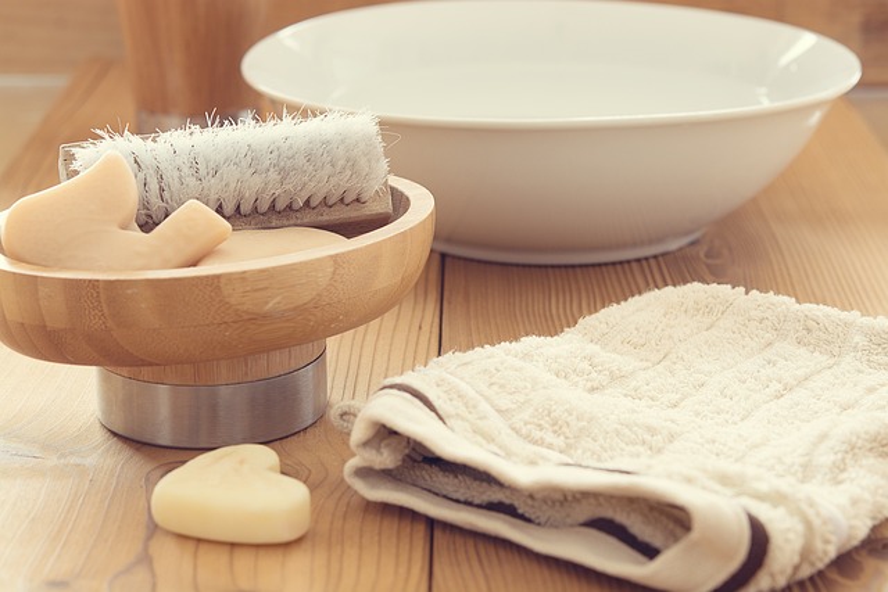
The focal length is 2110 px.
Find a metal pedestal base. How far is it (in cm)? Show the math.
Pixel: (212, 409)
Opposite edges: (99, 415), (326, 401)
Apparent size = √((326 - 99)² + (415 - 401)²) = 227 px
Real size ≈ 6.3 cm
Depth = focal length × real size / apparent size = 2110 × 6.3 / 227 = 58.6 cm
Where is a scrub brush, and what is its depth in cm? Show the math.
Pixel: (255, 171)
Opposite edges: (61, 162), (386, 176)
Apparent size = √((386 - 61)² + (176 - 162)²) = 325 px
Real size ≈ 9.1 cm
Depth = focal length × real size / apparent size = 2110 × 9.1 / 325 = 59.1 cm
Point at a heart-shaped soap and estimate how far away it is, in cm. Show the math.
Pixel: (233, 498)
Opposite edges: (151, 494), (310, 502)
Apparent size = √((310 - 151)² + (502 - 494)²) = 159 px
Real size ≈ 4.0 cm
Depth = focal length × real size / apparent size = 2110 × 4.0 / 159 = 53.1 cm
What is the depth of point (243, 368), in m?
0.576
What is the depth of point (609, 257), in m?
0.758
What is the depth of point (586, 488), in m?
0.508
